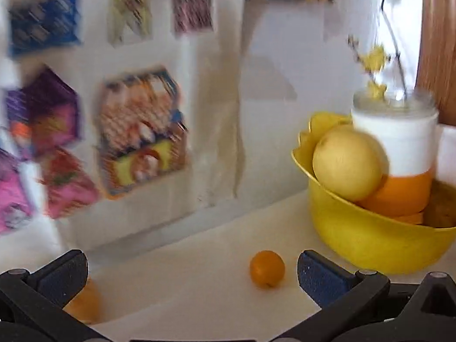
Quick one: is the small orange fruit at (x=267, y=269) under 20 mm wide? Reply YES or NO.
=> NO
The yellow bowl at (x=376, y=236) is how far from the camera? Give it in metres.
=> The yellow bowl at (x=376, y=236) sits about 0.228 m away.
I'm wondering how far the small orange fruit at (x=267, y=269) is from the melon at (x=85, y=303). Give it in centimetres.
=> Straight line: 15.7 cm.
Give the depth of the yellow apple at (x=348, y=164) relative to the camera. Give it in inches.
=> About 8.6 in from the camera.
